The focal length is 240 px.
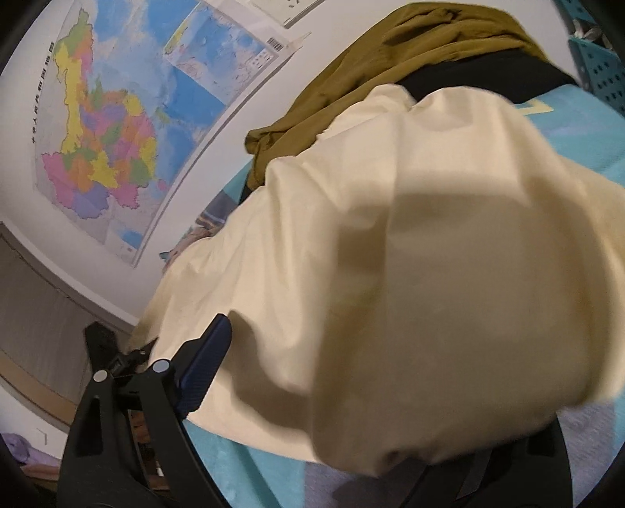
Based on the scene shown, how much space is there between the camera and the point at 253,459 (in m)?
0.133

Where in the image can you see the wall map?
[105, 129]

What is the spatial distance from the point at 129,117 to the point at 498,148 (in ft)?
2.014

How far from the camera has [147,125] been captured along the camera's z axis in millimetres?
375

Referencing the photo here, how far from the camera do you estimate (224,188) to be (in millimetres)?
544

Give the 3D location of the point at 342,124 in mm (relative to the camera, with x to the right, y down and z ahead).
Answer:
(24, -112, 185)

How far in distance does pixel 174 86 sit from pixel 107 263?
91.6 centimetres

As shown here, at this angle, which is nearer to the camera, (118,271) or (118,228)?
(118,228)

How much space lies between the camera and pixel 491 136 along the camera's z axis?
0.268ft

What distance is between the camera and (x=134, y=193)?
524 mm

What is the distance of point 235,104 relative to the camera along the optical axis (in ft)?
1.230

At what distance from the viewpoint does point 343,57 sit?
0.283 m

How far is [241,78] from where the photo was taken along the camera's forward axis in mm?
330

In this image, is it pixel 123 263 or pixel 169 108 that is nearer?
pixel 169 108

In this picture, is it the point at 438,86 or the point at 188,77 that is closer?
the point at 438,86

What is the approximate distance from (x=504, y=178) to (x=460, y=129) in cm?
3.6

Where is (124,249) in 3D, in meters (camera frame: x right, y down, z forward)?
(-0.736, -0.027, 0.731)

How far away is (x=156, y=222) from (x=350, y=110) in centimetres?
68.5
